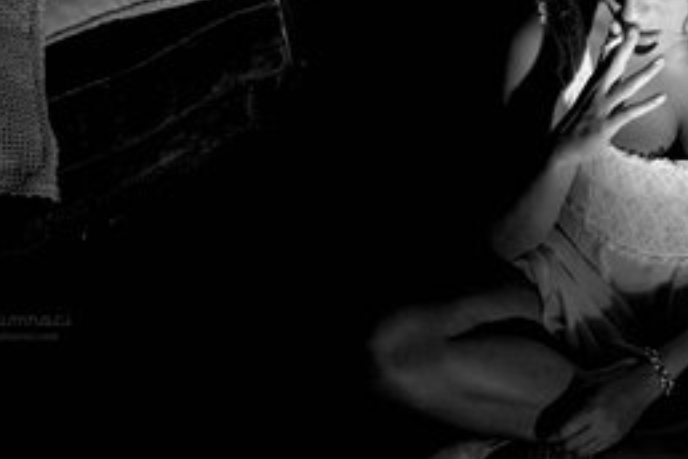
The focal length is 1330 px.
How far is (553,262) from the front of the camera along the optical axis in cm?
176

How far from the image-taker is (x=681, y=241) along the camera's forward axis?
170cm

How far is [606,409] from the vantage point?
1608mm

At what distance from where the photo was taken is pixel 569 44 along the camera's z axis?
1725 mm

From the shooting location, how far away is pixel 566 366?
168cm

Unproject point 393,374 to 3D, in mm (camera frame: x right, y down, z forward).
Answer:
(62, 179, 1668)

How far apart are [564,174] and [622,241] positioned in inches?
6.1

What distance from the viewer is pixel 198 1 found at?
209 centimetres

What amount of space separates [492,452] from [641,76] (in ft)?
1.67

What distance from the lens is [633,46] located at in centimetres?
156

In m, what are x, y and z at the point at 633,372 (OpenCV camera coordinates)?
(0.35, 0.17, 1.64)

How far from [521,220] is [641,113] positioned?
0.22 meters

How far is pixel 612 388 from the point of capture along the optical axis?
63.9 inches

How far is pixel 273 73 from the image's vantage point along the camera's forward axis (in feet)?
7.16

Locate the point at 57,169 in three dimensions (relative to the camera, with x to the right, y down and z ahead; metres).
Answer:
(-0.40, -0.08, 1.86)

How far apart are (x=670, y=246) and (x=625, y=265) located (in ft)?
0.22

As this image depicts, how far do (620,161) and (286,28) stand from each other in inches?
30.0
